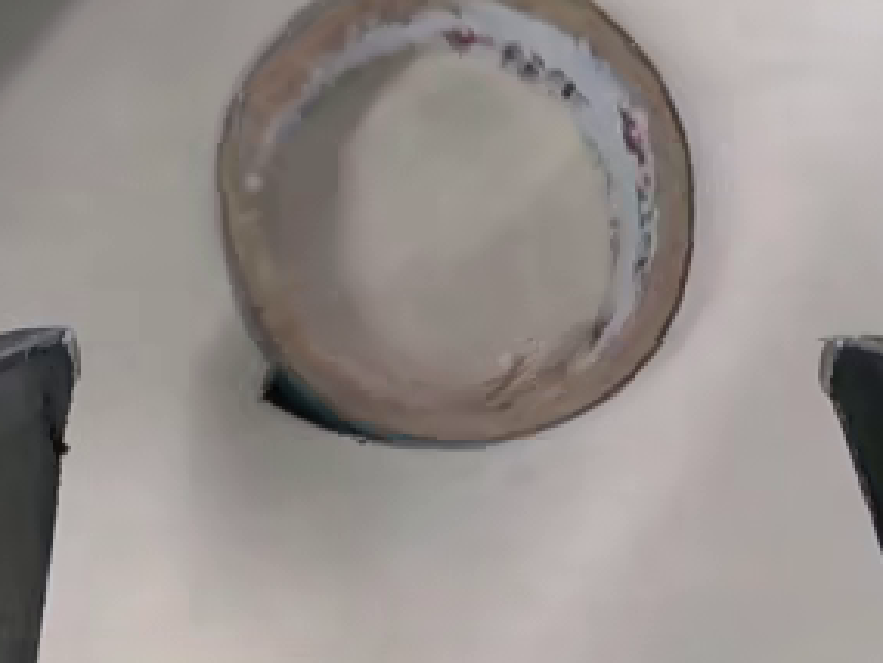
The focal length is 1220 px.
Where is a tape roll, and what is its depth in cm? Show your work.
Pixel: (494, 13)
Edge pixels: (220, 214), (693, 186)
Apparent span = √((693 − 220)² + (214 − 186)²) = 474 px
Physical span ≈ 5.0 cm
Depth = focal length × physical span ÷ apparent span = 1220 × 5.0 ÷ 474 = 12.9 cm
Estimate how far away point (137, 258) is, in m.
0.127
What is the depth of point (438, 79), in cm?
13.2
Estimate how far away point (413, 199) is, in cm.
12.9
